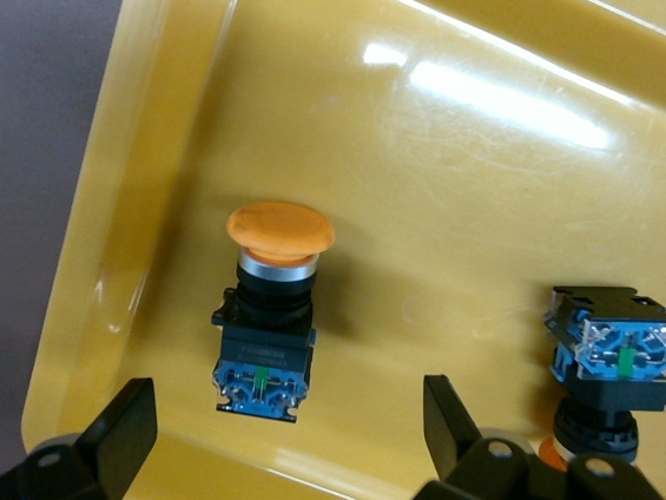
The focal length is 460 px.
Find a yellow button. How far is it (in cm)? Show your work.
Location: (282, 234)
Opposite edges: (229, 234), (334, 234)
Size in pixels = 334 − 229 = 105 px
Actual size ≈ 3.8 cm
Distance from the camera = focal length × actual size / size in pixels = 460 × 3.8 / 105 = 16.6 cm
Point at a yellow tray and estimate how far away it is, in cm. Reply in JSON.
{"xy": [475, 98], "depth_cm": 17.1}
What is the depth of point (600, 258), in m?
0.185
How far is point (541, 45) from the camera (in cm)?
15.8
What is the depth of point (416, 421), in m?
0.205
